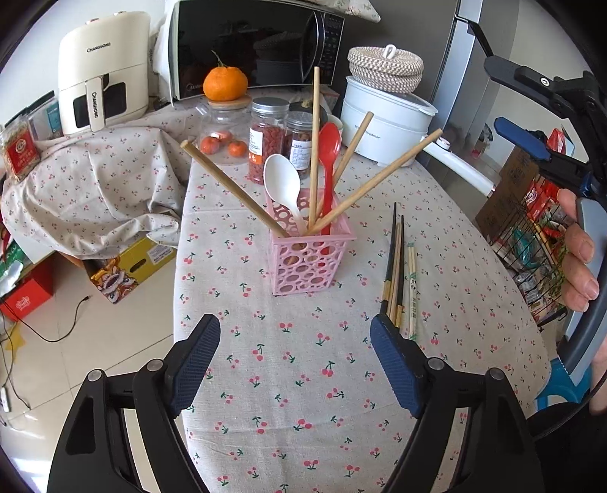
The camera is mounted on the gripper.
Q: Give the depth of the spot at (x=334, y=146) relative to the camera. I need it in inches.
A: 8.7 in
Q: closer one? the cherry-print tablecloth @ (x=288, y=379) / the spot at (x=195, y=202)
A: the cherry-print tablecloth @ (x=288, y=379)
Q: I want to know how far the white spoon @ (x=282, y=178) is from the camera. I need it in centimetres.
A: 21.9 cm
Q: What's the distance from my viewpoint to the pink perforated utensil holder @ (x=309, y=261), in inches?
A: 9.1 in
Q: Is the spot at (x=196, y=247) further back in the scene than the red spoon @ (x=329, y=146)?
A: yes
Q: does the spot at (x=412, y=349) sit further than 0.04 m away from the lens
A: yes
